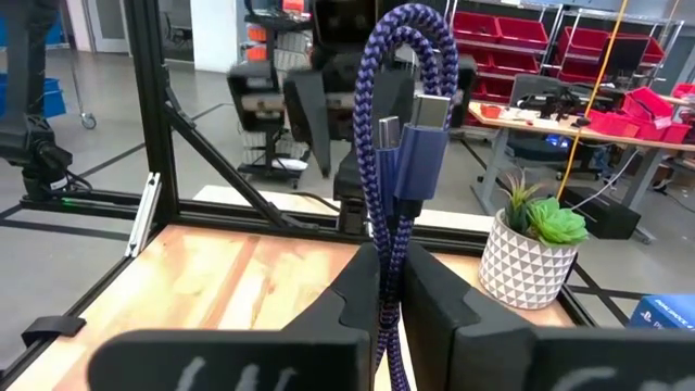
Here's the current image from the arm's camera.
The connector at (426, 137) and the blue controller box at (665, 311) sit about 37.0 cm from each other.
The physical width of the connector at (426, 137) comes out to 1.1 cm.
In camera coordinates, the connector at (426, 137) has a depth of 8.2 cm.
